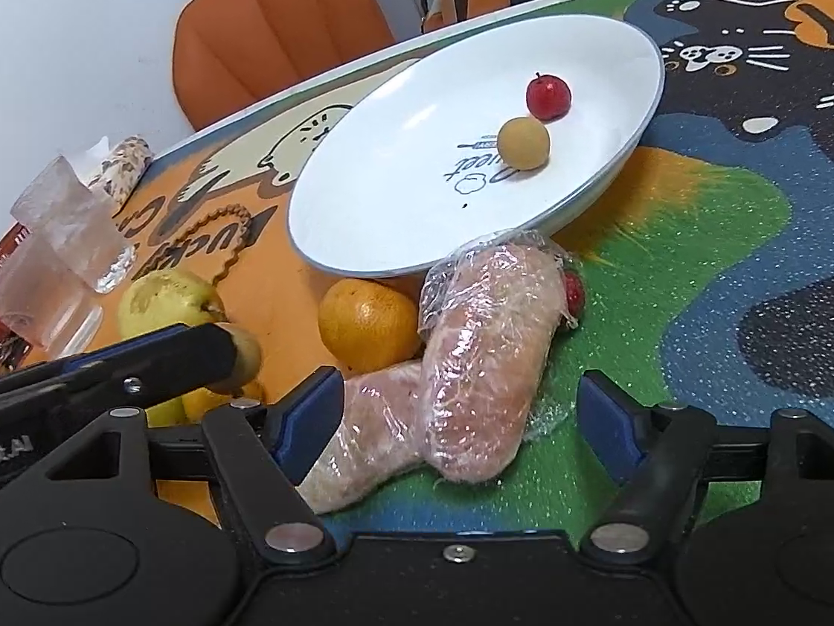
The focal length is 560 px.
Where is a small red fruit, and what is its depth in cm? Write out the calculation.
Location: (547, 97)
Edges: (548, 74), (548, 120)
Size in the image = 120 − 74 = 46 px
True size ≈ 2.5 cm
Depth = focal length × true size / size in the image = 560 × 2.5 / 46 = 30.4 cm
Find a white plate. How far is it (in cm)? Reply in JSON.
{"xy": [407, 181], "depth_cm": 32.0}
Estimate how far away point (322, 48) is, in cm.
109.4
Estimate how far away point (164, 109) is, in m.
1.045
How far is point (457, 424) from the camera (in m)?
0.160
